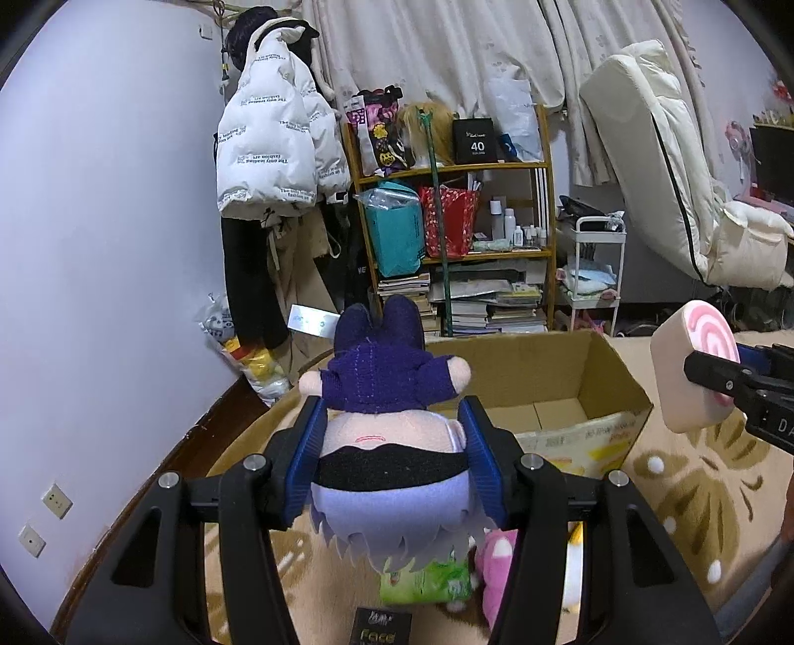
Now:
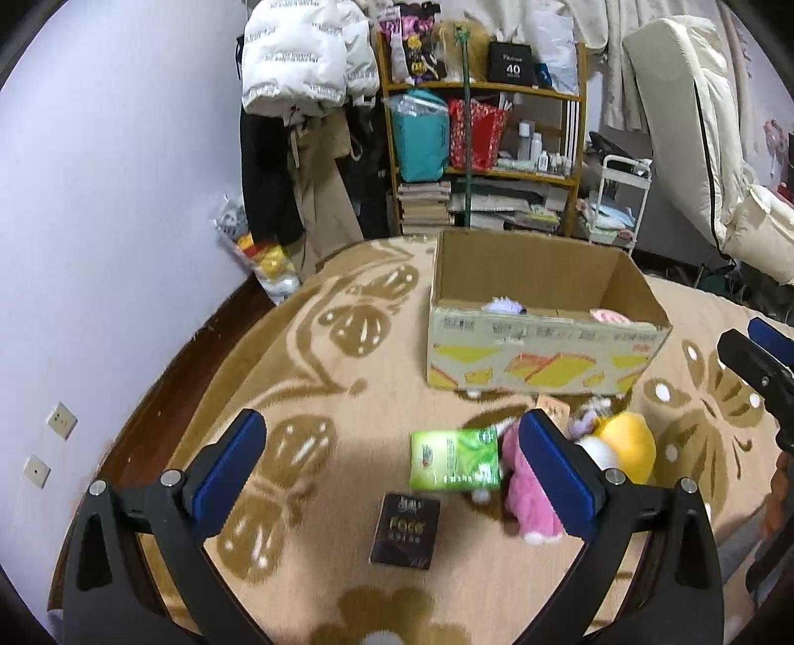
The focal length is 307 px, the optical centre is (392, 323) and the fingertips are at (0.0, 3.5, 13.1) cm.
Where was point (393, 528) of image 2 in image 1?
[364, 639]
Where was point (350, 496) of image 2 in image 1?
[326, 607]
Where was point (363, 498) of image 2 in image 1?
[337, 609]
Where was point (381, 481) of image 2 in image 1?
[353, 594]
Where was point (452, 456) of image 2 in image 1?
[420, 574]
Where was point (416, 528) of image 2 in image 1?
[386, 638]
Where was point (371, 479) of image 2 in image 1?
[345, 592]
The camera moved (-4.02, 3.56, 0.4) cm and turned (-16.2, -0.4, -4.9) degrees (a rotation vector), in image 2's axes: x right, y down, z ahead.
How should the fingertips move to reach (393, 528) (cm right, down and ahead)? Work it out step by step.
Match in image 1: (364, 639)
Lens distortion: too large to triangulate
Estimated depth: about 20.0 cm
Right of the camera: about 0.0 cm
Down from the camera: about 15.9 cm
From the fingertips = (right, down, depth) - fingertips = (0.0, 15.9, 20.0) - (0.0, 3.5, 13.1) = (0.0, 12.4, 6.9) cm
Between the fingers? no
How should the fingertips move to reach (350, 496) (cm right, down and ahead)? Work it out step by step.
Match in image 1: (326, 607)
Lens distortion: too large to triangulate
Estimated depth: about 24.1 cm
Right of the camera: about -3.7 cm
Down from the camera: about 15.5 cm
From the fingertips = (right, down, depth) - fingertips = (-3.7, 15.5, 24.1) - (0.0, 3.5, 13.1) = (-3.7, 12.0, 11.0) cm
Between the fingers? no
